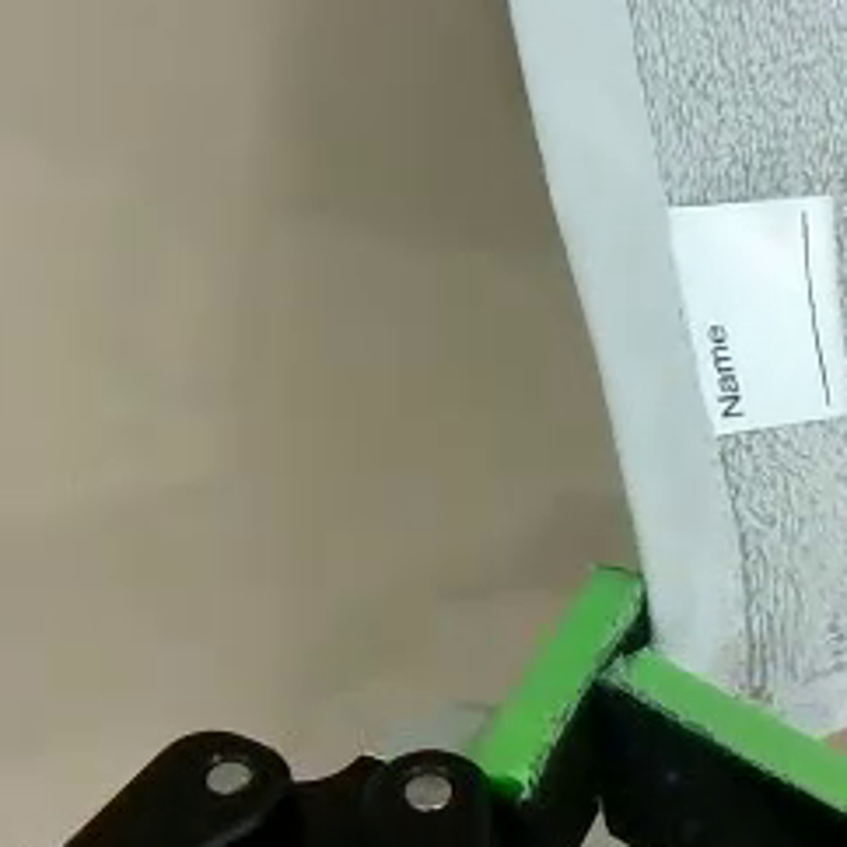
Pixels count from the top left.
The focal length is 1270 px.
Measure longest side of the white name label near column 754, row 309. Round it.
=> 4 cm.
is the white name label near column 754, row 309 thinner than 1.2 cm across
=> No.
